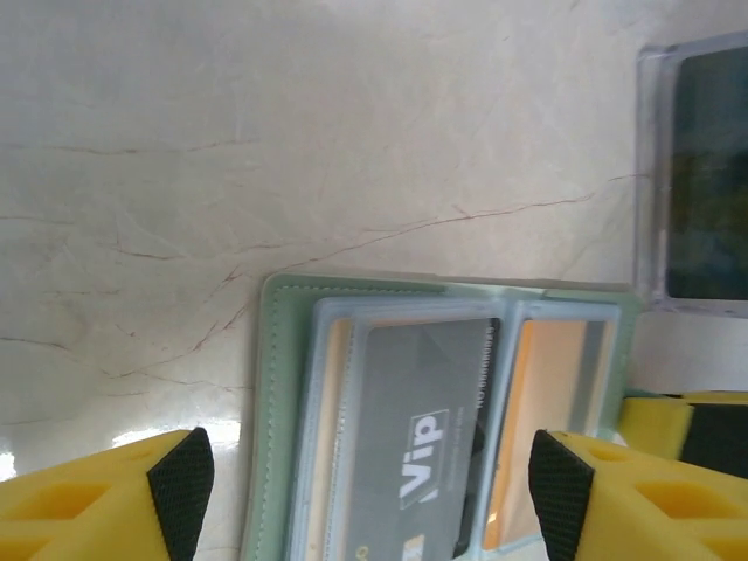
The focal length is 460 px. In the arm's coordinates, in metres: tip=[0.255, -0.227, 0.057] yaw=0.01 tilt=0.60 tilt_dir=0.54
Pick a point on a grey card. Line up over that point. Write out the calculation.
Grey card: at (421, 433)
Going straight down, the gripper lands at: (300, 394)
Gap right in the image ≈ 0.038 m
Gap up in the image ≈ -0.020 m
Image right, in the arm's axes = (cos(yaw), sin(yaw)) = (cos(0.01), sin(0.01)) = (1.000, 0.010)
Image up, in the arm's axes = (-sin(yaw), cos(yaw)) = (-0.010, 1.000)
Move = gap right · image right + gap up · image up = 0.038 · (1.000, 0.010) + (-0.020) · (-0.010, 1.000) = (0.038, -0.020) m
Goal = tip + move = (0.255, -0.227) + (0.038, -0.020) = (0.293, -0.247) m
Distance to move = √(0.038² + (-0.020)²) = 0.043 m
Lined up to begin with (within 0.02 m)? 0.043 ≥ 0.02, so no
